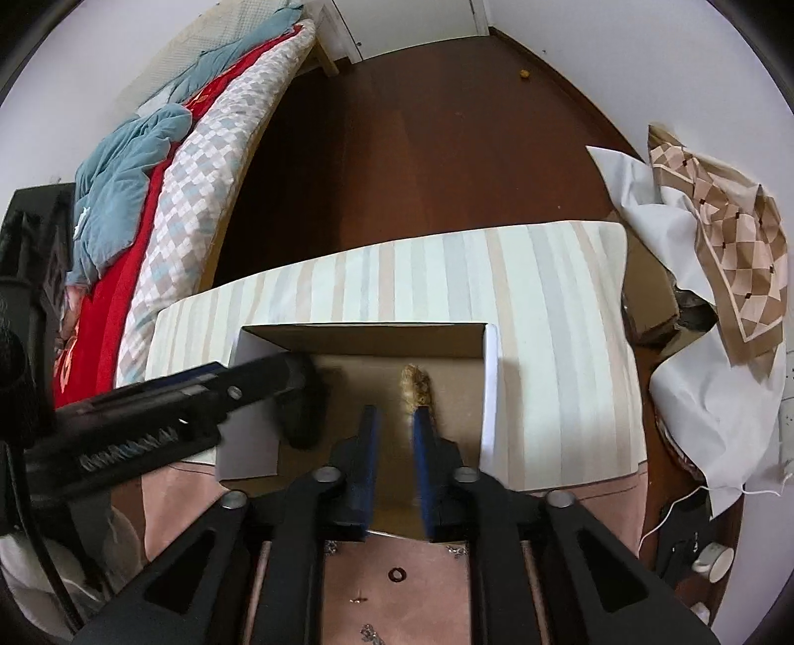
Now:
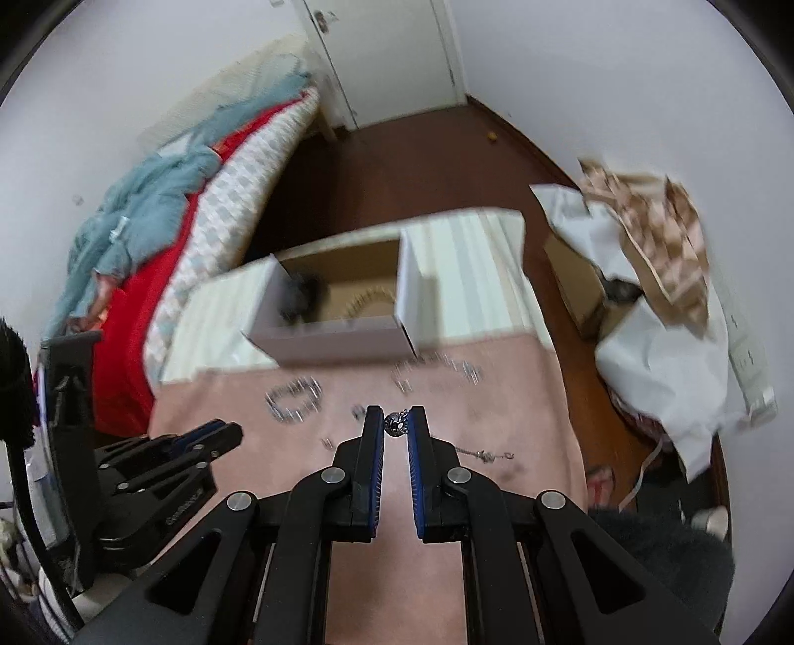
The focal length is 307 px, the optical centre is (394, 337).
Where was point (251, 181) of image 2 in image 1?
[227, 141]
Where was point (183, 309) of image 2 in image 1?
[148, 345]
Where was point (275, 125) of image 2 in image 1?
[262, 65]
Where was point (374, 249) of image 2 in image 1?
[417, 335]
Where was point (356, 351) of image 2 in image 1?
[390, 513]
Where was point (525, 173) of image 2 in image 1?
[566, 118]
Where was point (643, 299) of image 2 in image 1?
[715, 327]
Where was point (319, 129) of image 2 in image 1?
[319, 63]
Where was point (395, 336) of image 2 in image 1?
hidden
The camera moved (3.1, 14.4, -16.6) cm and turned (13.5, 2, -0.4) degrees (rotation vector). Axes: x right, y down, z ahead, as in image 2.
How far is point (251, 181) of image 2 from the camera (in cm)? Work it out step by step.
In image 1: (227, 141)
Lens distortion: too large to triangulate
Estimated depth ≈ 75.1 cm
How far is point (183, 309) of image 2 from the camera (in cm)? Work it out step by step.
In image 1: (148, 345)
Lens distortion: too large to triangulate
Estimated depth ≈ 49.4 cm
